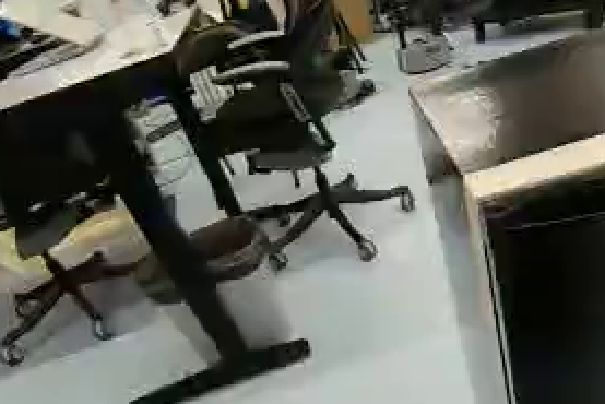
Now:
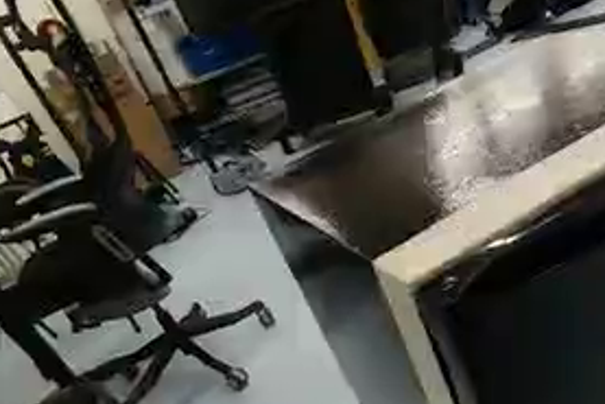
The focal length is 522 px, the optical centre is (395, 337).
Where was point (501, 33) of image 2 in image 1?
out of view
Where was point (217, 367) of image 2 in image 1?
[353, 236]
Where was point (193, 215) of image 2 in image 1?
[371, 87]
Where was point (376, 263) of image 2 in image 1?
[466, 178]
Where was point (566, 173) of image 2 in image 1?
out of view
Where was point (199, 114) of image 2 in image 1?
out of view
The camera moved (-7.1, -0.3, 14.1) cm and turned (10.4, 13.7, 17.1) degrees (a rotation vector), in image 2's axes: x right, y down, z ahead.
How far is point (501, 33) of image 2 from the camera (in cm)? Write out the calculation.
Match in image 1: out of view, so can't triangulate
Depth by eye ≈ 493.4 cm
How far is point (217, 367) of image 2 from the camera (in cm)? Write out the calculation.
Match in image 1: (353, 236)
Lens distortion: small
Without the rotation = (353, 236) rotated by (-10.4, -13.7, -17.1) degrees = (210, 365)
Disparity in x = 210 - 217 = -7 px, too small to triangulate
Depth by eye ≈ 173.2 cm
